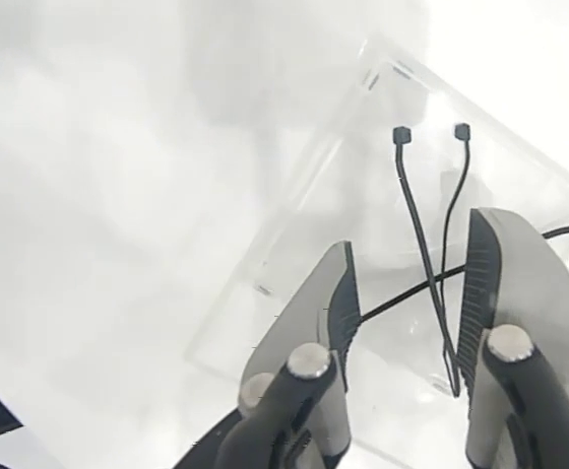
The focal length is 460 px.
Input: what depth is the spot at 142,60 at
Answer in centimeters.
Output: 15.0cm.
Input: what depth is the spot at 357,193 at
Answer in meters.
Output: 0.145m.
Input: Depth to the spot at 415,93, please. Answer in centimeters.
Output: 13.1cm.
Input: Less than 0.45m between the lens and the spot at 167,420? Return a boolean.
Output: True
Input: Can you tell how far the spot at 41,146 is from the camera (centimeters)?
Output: 16.7cm.
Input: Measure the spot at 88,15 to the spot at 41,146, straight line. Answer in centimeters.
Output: 4.3cm.
